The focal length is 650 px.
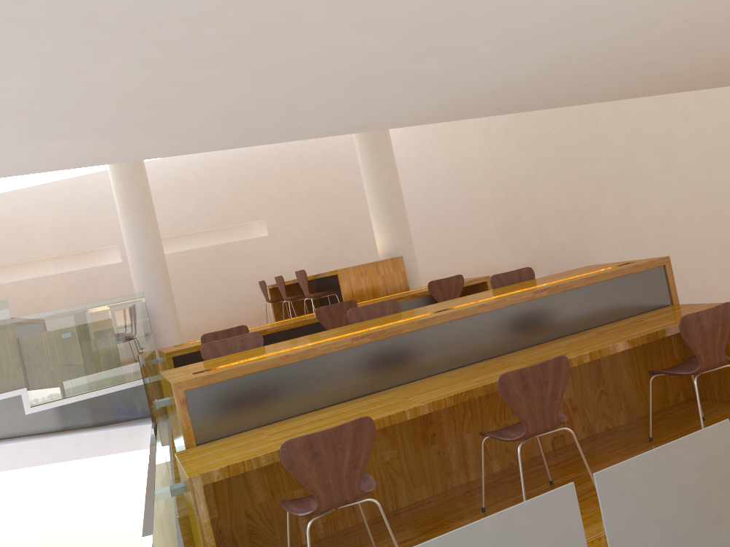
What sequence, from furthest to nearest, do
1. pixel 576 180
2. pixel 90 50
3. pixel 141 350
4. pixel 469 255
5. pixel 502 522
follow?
1. pixel 469 255
2. pixel 576 180
3. pixel 141 350
4. pixel 502 522
5. pixel 90 50

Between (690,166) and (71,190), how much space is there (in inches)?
309

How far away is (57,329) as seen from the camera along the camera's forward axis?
5.65 metres

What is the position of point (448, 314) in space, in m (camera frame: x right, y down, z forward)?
(0.46, 0.23, 3.58)

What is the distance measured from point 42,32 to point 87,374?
18.4 ft

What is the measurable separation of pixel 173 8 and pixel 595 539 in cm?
260

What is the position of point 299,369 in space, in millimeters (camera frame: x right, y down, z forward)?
(-327, 485, 3257)

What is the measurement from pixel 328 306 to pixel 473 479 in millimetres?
2351

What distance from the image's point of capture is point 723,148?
5257 millimetres

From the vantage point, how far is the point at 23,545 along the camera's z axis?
867 centimetres

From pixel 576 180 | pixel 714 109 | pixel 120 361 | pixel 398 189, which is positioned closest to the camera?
pixel 714 109

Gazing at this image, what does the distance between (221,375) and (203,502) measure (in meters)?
0.71

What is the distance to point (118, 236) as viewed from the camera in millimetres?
9388

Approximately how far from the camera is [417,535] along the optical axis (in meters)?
2.98

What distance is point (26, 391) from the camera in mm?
5500

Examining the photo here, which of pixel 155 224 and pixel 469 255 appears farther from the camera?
pixel 469 255

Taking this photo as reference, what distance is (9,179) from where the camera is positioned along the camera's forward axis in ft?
29.6

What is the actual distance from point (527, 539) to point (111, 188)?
29.9ft

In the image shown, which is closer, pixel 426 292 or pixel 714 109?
pixel 714 109

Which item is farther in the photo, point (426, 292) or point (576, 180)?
point (576, 180)

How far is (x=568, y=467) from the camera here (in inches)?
134

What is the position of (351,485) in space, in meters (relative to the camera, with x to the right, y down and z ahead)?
(-0.05, 0.82, 2.50)

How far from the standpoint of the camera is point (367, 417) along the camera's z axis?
2522 mm
